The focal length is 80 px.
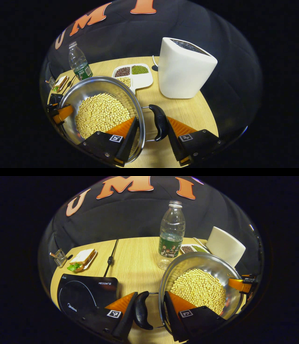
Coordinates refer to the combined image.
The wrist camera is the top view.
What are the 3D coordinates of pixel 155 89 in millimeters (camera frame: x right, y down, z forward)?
(19, 15, 252)

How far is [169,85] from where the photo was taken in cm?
18.5

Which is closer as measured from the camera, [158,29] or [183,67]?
[183,67]

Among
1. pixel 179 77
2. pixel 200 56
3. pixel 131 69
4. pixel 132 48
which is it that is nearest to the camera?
pixel 200 56

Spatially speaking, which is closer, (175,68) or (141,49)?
(175,68)

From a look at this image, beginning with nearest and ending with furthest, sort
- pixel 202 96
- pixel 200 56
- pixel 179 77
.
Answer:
pixel 200 56 < pixel 179 77 < pixel 202 96

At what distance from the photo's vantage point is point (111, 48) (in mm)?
419

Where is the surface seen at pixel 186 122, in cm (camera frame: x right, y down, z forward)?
(10.1, 11.5, 16.3)

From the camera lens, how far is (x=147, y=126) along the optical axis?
0.161m

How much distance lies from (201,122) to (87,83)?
367mm

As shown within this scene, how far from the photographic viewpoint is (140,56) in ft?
1.691

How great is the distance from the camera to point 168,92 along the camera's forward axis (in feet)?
0.661

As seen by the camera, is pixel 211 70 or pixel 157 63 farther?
pixel 157 63

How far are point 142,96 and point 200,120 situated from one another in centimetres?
20.4

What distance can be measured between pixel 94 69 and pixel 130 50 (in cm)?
28.5

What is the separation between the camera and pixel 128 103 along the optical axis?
0.540 feet

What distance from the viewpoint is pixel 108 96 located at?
0.649 ft

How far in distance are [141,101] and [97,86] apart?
14.3cm

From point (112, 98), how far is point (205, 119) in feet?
0.978

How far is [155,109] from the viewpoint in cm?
13.6

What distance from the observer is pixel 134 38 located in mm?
393

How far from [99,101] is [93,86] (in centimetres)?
5.3

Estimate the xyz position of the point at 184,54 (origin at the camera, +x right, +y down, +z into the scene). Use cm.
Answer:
(6.4, -6.8, 11.8)
